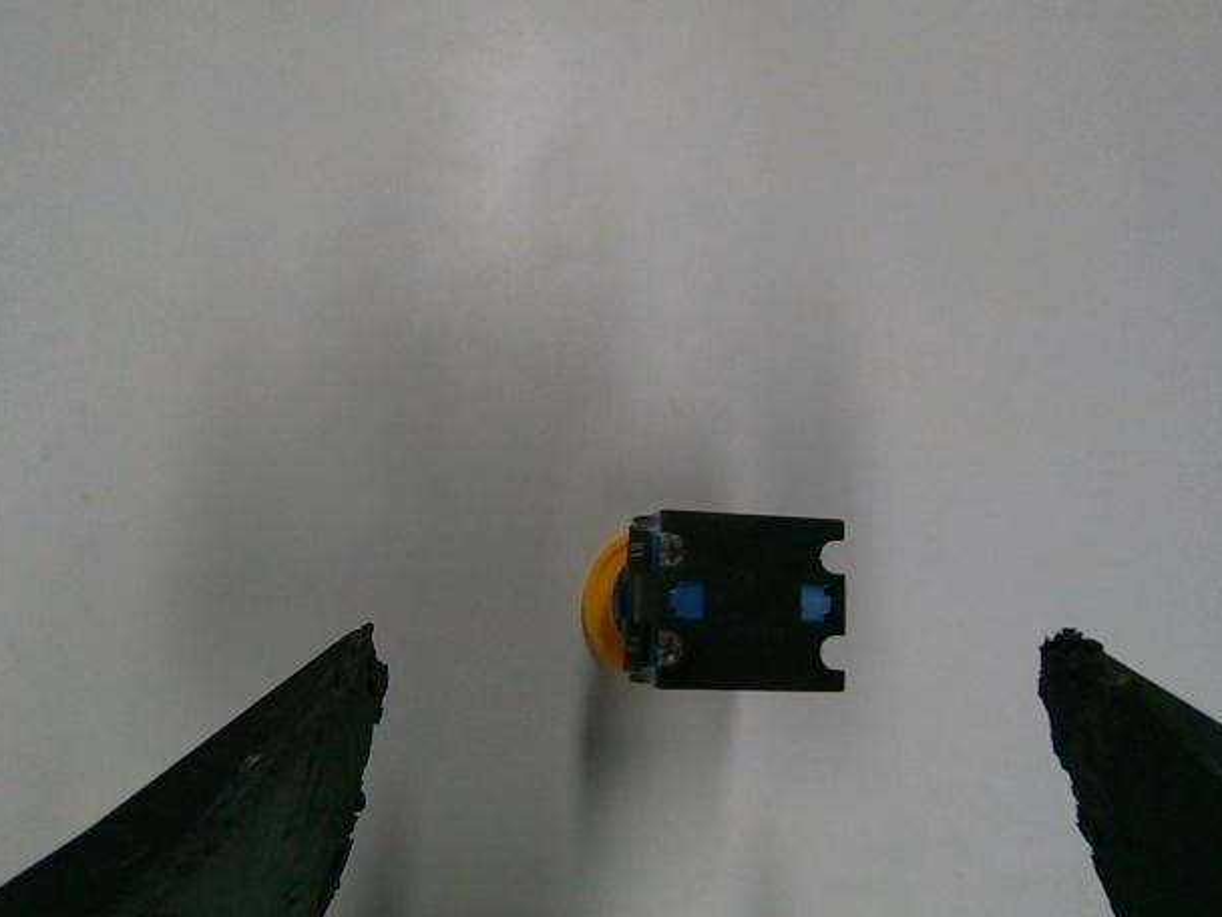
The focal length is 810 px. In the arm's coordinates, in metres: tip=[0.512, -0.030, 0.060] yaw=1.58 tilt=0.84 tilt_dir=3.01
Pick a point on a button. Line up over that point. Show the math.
Button: at (742, 600)
Where the gripper would land: (655, 680)
Gap right in the image ~ 0.014 m
Gap up in the image ~ 0.014 m
Image right, in the arm's axes = (cos(yaw), sin(yaw)) = (cos(1.58), sin(1.58)) = (-0.009, 1.000)
Image up, in the arm's axes = (-sin(yaw), cos(yaw)) = (-1.000, -0.009)
Move = gap right * image right + gap up * image up = 0.014 * (-0.009, 1.000) + 0.014 * (-1.000, -0.009) = (-0.014, 0.014) m
Goal = tip + move = (0.512, -0.030) + (-0.014, 0.014) = (0.498, -0.016) m
Distance to move = sqrt((-0.014)**2 + 0.014**2) = 0.01980 m
Lined up already (within 0.02 m)? 0.01980 < 0.02, so yes
